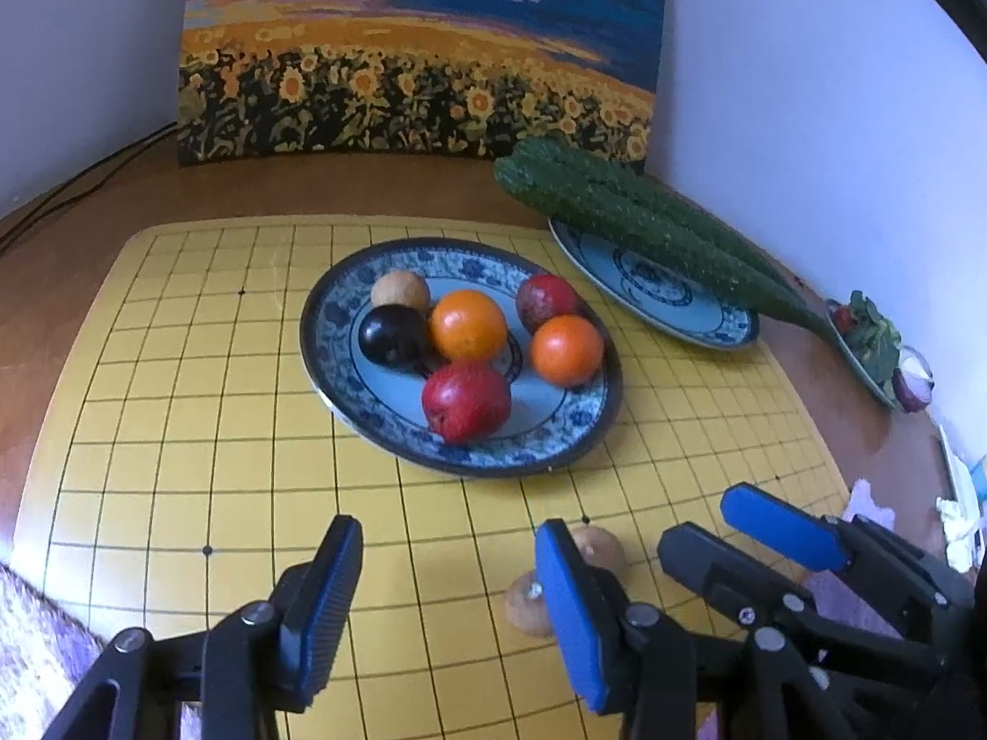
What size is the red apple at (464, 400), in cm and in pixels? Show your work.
True size ≈ 3.1 cm
Edges: (426, 415), (507, 385)
Apparent size = √((507 - 426)² + (415 - 385)²) = 86 px
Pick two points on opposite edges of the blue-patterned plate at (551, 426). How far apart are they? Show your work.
True size ≈ 14.4 cm
Edges: (305, 307), (618, 408)
Apparent size = √((618 - 305)² + (408 - 307)²) = 329 px
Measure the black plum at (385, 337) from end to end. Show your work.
True size ≈ 2.8 cm
Edges: (358, 337), (429, 337)
Apparent size = 429 - 358 = 71 px
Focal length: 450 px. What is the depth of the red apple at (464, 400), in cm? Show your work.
Distance from the camera = focal length × true size / apparent size = 450 × 3.1 / 86 = 16.2 cm
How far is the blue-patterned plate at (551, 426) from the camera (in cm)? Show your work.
Distance from the camera = focal length × true size / apparent size = 450 × 14.4 / 329 = 19.7 cm
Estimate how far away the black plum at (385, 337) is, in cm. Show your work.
Distance from the camera = focal length × true size / apparent size = 450 × 2.8 / 71 = 17.7 cm
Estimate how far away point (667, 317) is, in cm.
25.9
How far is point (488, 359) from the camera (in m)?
0.184
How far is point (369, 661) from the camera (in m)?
0.123
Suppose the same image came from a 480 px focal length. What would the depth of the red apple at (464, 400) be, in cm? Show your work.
Distance from the camera = focal length × true size / apparent size = 480 × 3.1 / 86 = 17.3 cm
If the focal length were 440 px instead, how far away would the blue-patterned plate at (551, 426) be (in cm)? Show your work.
Distance from the camera = focal length × true size / apparent size = 440 × 14.4 / 329 = 19.3 cm
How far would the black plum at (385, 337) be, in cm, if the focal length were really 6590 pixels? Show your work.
Distance from the camera = focal length × true size / apparent size = 6590 × 2.8 / 71 = 259.9 cm
